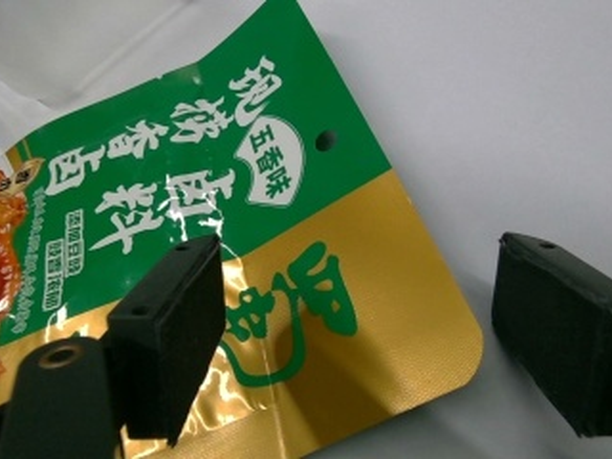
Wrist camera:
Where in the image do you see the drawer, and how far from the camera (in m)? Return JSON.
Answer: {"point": null, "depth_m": null}
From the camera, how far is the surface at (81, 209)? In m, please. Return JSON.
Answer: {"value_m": 0.15}
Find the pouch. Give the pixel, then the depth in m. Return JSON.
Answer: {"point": [203, 192], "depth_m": 0.14}
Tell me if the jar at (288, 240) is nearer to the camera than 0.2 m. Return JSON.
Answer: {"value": null}
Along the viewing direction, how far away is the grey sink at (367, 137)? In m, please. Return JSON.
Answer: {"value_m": null}
